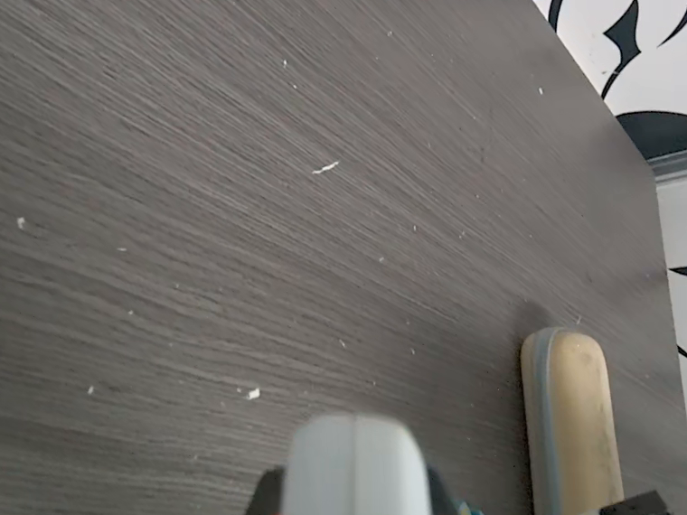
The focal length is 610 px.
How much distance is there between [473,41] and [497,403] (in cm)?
27.0

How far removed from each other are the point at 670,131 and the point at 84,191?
0.876m

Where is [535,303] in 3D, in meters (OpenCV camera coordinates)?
(0.156, 0.032, 0.501)

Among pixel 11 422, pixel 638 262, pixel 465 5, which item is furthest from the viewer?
pixel 638 262

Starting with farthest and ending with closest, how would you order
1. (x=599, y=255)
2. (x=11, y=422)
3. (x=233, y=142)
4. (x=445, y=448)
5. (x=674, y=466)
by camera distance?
(x=674, y=466) → (x=599, y=255) → (x=445, y=448) → (x=233, y=142) → (x=11, y=422)

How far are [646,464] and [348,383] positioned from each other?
1.496 ft

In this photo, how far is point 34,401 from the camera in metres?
0.201

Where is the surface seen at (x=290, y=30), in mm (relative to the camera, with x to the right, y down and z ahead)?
(-28, -116, 317)

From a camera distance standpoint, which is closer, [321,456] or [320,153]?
[321,456]

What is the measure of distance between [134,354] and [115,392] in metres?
0.014

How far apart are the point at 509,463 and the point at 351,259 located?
19.0 cm

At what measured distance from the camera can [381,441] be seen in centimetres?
6.5

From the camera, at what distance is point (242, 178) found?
0.914 feet

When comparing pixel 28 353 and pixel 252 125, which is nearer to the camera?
pixel 28 353

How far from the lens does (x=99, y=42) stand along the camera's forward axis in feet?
0.752

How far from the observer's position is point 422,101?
1.354 feet

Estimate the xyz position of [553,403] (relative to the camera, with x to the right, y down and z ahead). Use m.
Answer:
(0.143, 0.089, 0.428)

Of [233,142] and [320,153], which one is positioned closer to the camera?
[233,142]

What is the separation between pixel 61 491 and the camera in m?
0.204

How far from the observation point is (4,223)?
0.649ft

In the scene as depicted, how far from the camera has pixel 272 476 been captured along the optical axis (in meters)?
0.093

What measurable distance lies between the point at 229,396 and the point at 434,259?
180 millimetres

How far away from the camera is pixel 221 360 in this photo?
25.8cm
